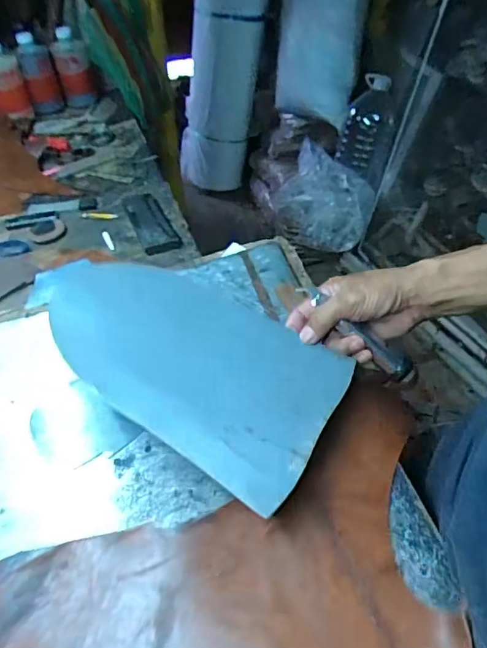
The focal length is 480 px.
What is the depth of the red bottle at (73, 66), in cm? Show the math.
Edge pixels: (60, 26), (87, 107)
True span ≈ 18.6 cm
Apparent span = √((87 - 60)² + (107 - 26)²) = 85 px
Depth = focal length · true span / apparent span = 480 · 18.6 / 85 = 105.0 cm
